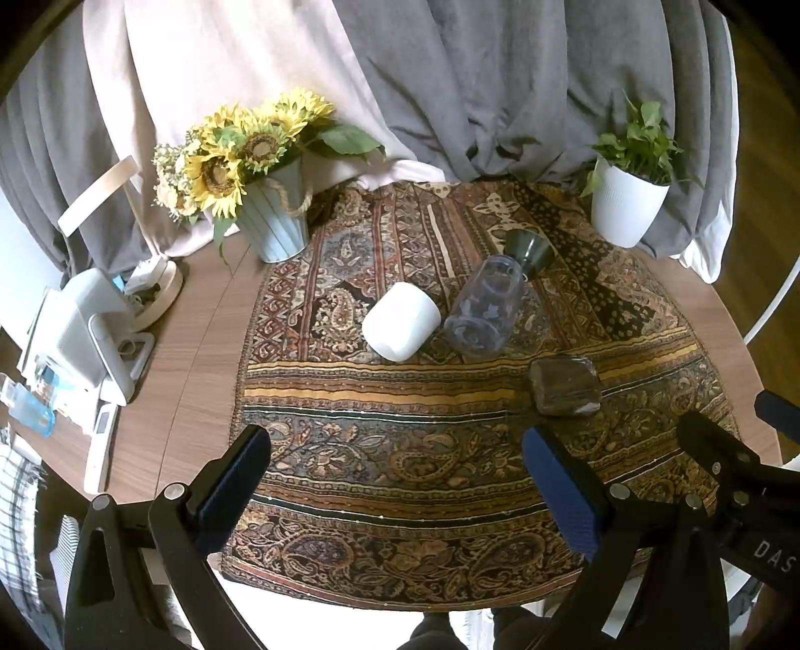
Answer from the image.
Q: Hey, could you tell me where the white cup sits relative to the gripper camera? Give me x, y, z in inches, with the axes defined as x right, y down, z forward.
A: (0.3, -0.9, 12.3)
